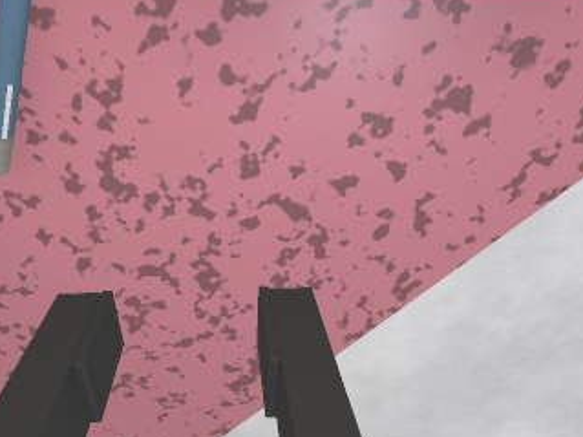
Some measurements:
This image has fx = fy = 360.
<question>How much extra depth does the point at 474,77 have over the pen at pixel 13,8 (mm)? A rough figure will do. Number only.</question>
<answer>41</answer>
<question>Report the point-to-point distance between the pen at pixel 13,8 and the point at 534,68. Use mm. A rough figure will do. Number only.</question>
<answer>151</answer>
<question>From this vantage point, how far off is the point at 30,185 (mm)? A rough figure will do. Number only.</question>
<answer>112</answer>
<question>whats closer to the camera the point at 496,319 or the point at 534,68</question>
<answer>point at 534,68</answer>
